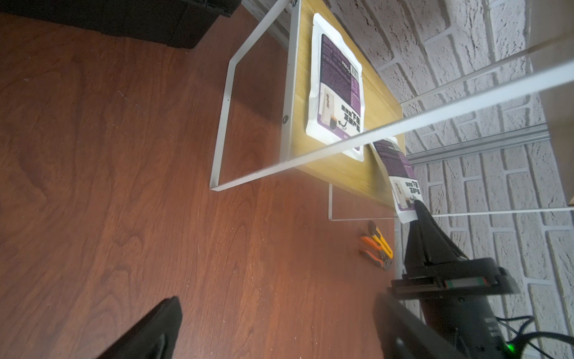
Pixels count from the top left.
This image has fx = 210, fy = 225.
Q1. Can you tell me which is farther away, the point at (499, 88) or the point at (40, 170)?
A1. The point at (40, 170).

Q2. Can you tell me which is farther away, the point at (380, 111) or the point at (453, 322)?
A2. The point at (380, 111).

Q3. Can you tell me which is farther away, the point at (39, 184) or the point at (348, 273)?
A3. The point at (348, 273).

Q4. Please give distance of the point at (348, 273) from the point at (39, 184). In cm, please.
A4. Approx. 52.9 cm.

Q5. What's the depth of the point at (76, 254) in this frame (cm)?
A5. Approx. 18.9 cm.

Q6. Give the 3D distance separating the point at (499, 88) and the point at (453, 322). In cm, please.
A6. Approx. 22.5 cm.

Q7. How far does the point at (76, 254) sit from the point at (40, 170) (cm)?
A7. Approx. 7.9 cm.

